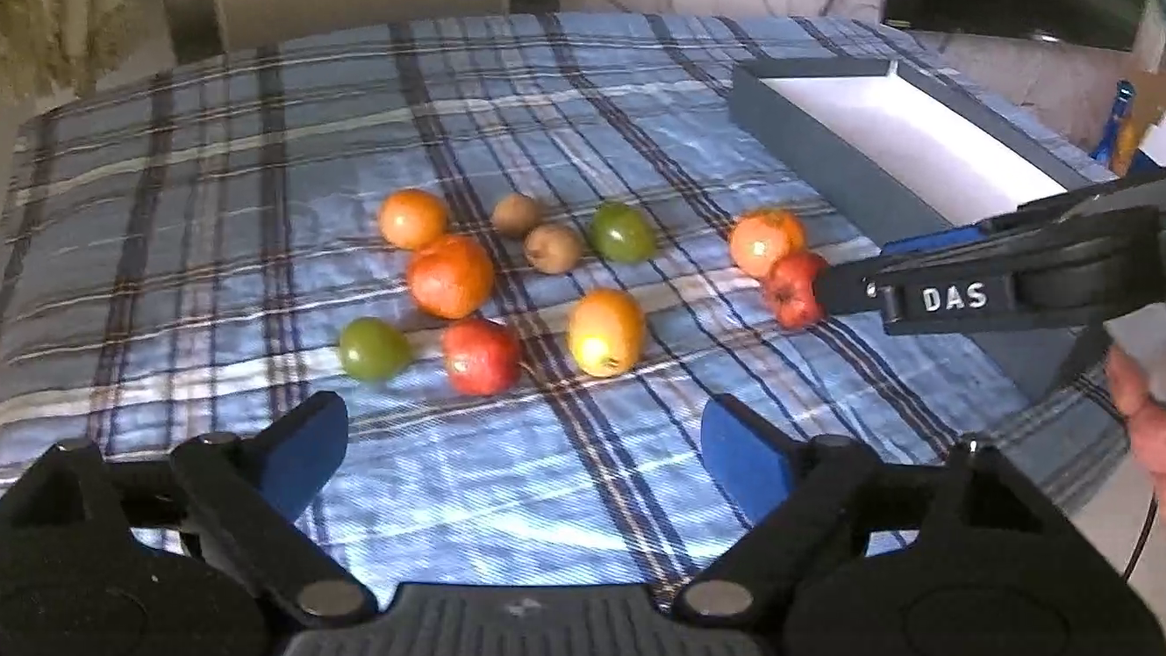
Teleop here, how wide is the red fruit located at (481, 350) so I can set the jaws? Use a full sentence. Answer: For the red fruit located at (481, 350), the width is 2.9 centimetres.
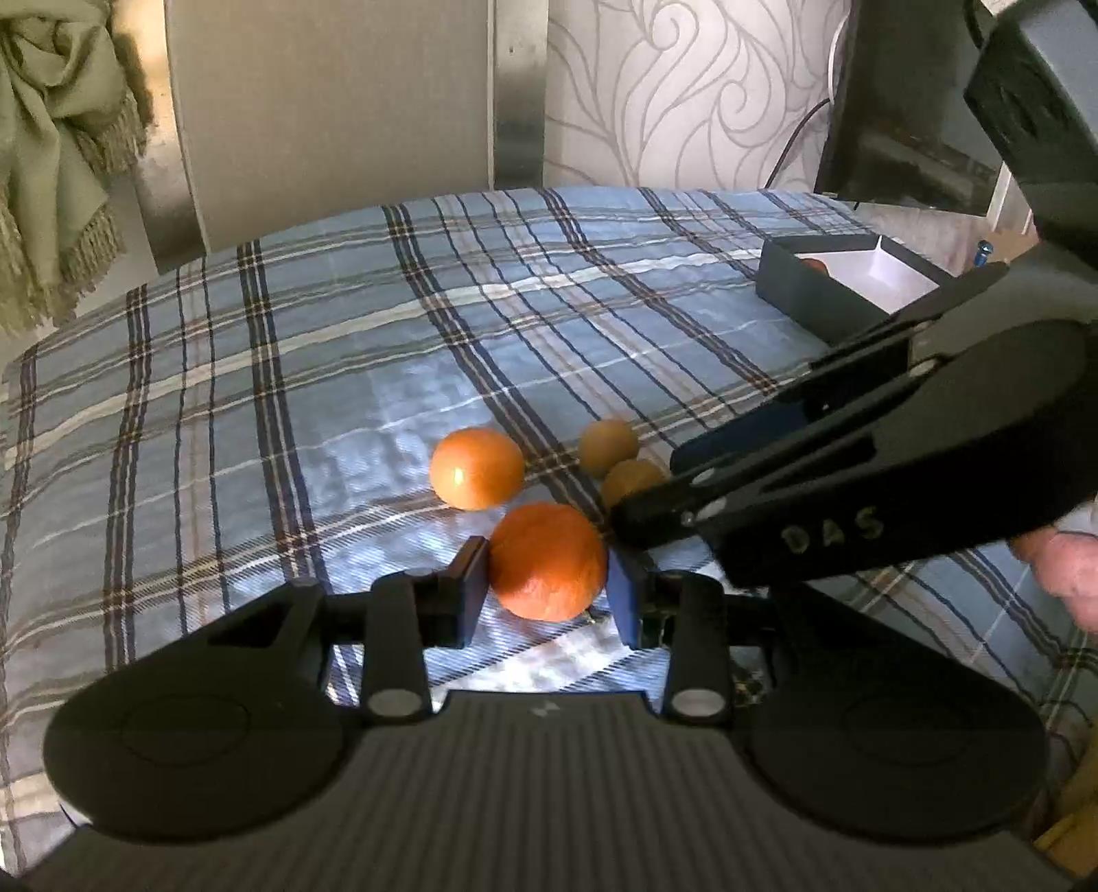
Teleop here, how wide is the small beige fruit located at (608, 441) so I can set the jaws? Use a full sentence. Answer: For the small beige fruit located at (608, 441), the width is 2.4 centimetres.
